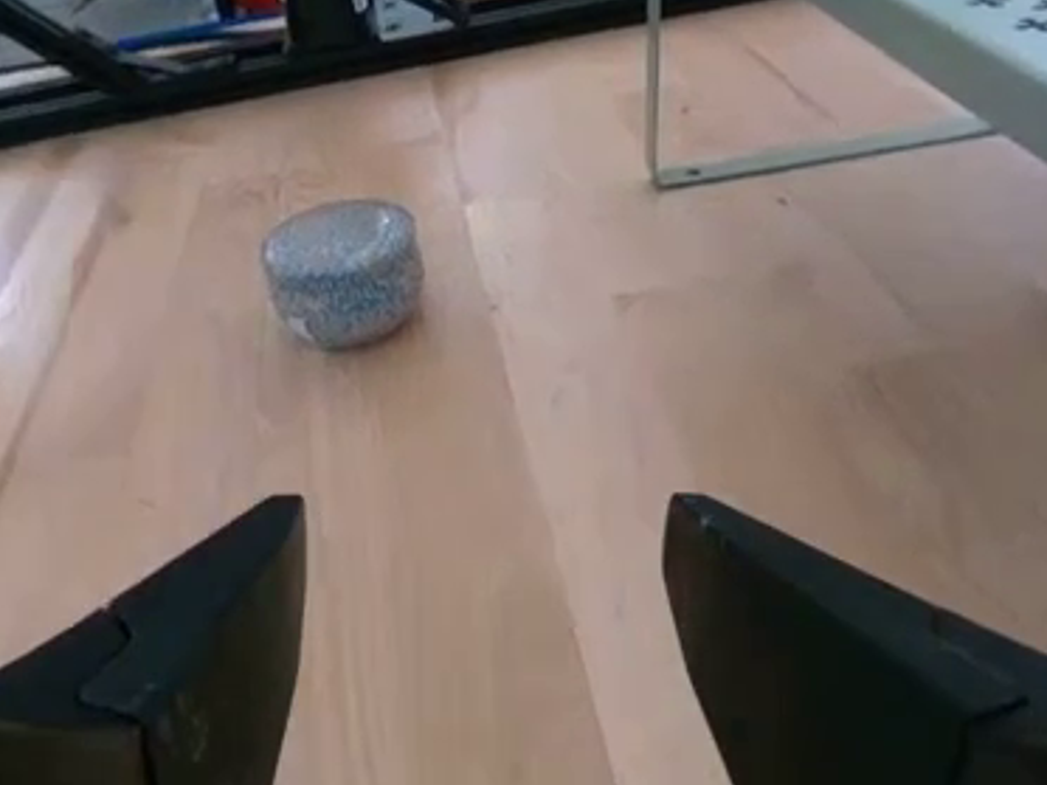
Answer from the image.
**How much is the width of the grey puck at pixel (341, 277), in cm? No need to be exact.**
6

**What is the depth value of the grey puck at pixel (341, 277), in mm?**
334

